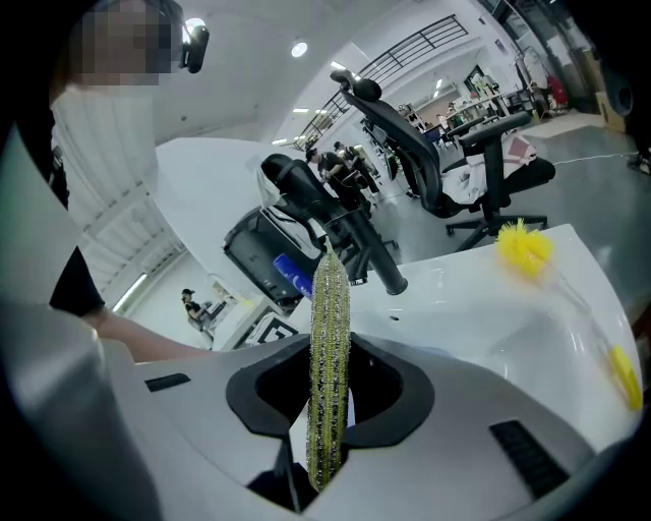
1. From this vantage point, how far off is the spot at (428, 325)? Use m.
0.210 metres
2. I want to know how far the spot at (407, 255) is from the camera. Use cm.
114.5 centimetres
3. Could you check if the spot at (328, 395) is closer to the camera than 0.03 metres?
No
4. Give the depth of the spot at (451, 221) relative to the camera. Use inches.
36.7 inches
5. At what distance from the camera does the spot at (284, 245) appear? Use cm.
146.3 centimetres
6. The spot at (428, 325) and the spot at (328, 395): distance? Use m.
0.216 metres
